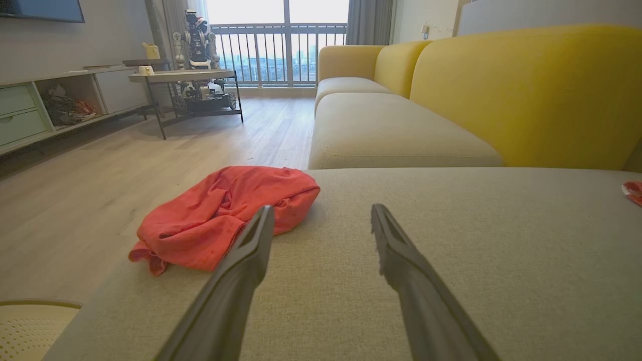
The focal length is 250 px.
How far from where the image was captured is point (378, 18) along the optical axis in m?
3.127

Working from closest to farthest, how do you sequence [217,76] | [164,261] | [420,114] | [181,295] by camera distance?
[181,295], [164,261], [420,114], [217,76]

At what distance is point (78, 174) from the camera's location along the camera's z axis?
4.418ft

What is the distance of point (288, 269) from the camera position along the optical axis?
26.3 centimetres

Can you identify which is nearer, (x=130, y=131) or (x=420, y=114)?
(x=420, y=114)

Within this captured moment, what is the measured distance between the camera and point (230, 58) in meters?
3.632

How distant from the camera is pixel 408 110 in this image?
43.00 inches

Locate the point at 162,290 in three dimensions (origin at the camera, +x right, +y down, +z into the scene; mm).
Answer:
(-164, 103, 249)

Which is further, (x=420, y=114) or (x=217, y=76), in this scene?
(x=217, y=76)

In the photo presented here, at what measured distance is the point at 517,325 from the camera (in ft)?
0.684

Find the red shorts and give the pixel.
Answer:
(633, 191)

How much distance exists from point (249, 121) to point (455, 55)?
1.854 meters

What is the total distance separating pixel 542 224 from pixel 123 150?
7.238ft

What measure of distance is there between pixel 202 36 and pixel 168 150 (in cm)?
148.6

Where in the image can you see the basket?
(30, 325)

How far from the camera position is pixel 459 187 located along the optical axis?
1.346ft

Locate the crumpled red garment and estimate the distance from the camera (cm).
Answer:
(226,215), 29.6 cm

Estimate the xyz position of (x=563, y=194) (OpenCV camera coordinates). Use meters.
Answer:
(0.395, 0.006, 0.386)

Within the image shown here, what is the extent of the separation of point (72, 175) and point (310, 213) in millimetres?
1716

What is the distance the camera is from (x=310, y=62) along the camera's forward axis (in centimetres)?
362.8
